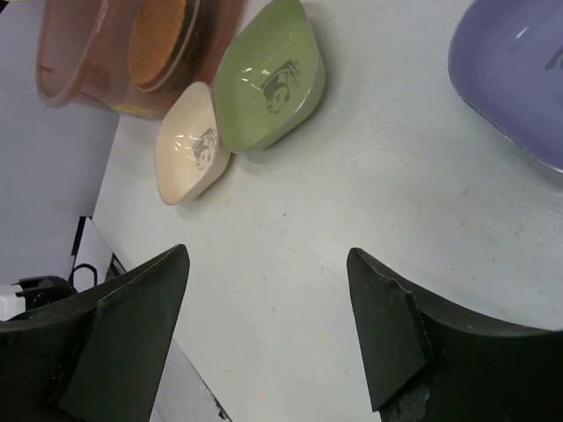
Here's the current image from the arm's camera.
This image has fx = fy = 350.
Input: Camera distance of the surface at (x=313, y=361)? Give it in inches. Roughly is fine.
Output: About 12 inches
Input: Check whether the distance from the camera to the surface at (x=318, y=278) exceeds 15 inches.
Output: No
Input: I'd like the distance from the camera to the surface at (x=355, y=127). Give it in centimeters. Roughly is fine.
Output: About 30 centimeters
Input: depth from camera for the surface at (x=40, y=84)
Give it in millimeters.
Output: About 548 millimeters
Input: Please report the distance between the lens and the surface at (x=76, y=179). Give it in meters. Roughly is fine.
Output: About 0.75 meters
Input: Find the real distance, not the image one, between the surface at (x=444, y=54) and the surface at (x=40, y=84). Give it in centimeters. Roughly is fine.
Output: About 60 centimeters
